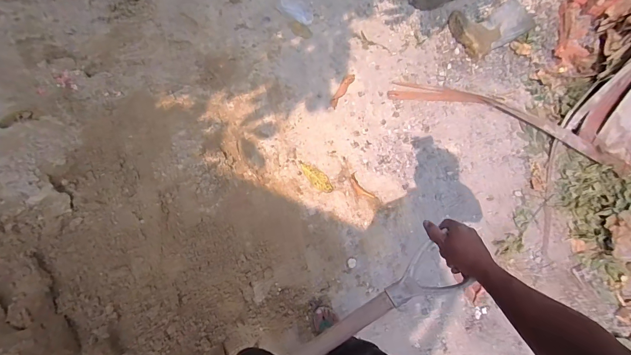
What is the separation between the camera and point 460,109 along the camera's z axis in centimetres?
155.6

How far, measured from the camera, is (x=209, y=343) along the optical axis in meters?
1.206

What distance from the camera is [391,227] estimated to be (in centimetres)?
144.7

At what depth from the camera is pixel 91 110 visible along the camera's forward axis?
1.298 metres

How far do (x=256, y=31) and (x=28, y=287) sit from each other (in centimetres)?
140.1

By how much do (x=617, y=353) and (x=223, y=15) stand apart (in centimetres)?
181.0

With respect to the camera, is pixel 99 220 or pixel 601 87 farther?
pixel 601 87

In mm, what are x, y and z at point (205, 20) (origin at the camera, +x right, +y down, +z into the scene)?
(-539, -764, 1590)

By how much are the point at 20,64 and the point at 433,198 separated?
1783 mm

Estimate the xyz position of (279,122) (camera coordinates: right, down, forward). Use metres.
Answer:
(-0.172, -0.261, 1.542)

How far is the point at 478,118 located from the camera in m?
1.531

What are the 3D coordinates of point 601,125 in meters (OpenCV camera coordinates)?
(1.280, -0.231, 1.460)

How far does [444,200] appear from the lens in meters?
1.467

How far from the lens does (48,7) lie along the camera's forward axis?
143.1 centimetres

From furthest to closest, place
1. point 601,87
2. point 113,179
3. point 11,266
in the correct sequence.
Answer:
point 601,87 → point 113,179 → point 11,266

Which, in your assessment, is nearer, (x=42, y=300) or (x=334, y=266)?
(x=42, y=300)

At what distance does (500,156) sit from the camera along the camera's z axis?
1.483 metres

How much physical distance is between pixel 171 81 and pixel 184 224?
2.153ft

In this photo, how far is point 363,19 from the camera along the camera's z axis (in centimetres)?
171.7

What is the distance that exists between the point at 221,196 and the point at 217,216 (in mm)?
85

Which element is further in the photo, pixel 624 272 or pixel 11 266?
pixel 624 272

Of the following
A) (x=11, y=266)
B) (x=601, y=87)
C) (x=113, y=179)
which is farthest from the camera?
(x=601, y=87)

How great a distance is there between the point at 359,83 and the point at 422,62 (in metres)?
0.338
